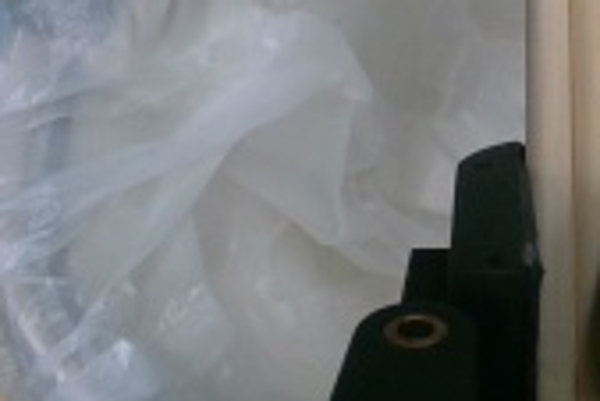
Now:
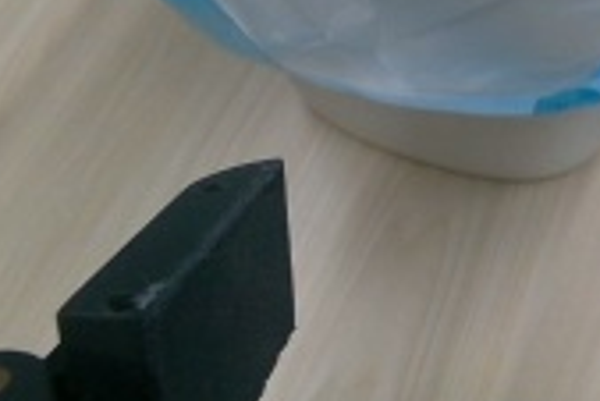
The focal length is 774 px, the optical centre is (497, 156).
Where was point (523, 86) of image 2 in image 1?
out of view
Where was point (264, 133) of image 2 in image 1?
hidden
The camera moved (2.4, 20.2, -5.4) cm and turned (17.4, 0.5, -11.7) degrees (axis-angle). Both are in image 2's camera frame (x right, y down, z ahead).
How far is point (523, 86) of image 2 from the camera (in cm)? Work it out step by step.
In image 1: out of view, so can't triangulate
Depth by eye ~ 26.7 cm
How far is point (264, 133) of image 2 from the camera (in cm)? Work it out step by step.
In image 1: hidden, so can't triangulate
Depth by eye ~ 39.6 cm
